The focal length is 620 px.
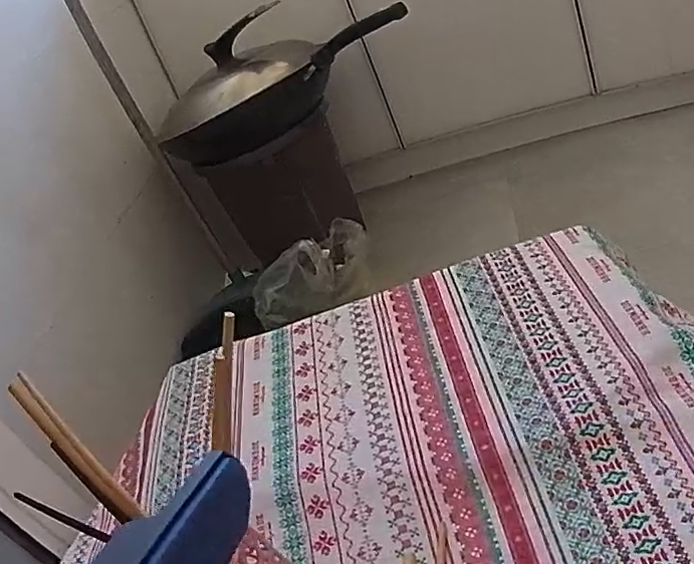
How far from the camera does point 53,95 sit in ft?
2.791

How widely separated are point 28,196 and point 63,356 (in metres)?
0.219

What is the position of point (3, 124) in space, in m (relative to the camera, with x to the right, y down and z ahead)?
(-0.485, -0.207, 0.739)

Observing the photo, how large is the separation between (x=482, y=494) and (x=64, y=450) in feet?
0.851

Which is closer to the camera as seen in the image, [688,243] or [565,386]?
[565,386]

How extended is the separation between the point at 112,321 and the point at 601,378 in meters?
0.732

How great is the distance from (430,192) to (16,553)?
100.1 centimetres

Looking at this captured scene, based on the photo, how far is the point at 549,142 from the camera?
118.6 centimetres

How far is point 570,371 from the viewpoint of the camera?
411 mm

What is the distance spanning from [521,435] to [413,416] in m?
0.088

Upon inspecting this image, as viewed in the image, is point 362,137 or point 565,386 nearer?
point 565,386

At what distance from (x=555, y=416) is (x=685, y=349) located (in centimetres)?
10.7

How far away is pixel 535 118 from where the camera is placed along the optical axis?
1172 millimetres

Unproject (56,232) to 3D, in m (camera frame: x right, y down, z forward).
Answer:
(-0.422, -0.069, 0.818)

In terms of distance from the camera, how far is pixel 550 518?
13.35 inches

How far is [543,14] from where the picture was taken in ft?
3.390

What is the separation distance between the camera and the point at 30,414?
32.8 cm

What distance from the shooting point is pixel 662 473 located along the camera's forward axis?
0.325m

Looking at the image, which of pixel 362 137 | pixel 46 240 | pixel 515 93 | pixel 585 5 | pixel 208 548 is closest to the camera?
pixel 208 548

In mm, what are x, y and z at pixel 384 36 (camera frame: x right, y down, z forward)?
(54, -458, 1099)

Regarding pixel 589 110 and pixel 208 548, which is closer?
pixel 208 548

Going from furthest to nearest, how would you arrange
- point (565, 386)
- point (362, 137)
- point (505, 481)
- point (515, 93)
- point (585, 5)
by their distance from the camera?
point (362, 137) → point (515, 93) → point (585, 5) → point (565, 386) → point (505, 481)

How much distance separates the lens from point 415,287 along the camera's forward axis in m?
0.559
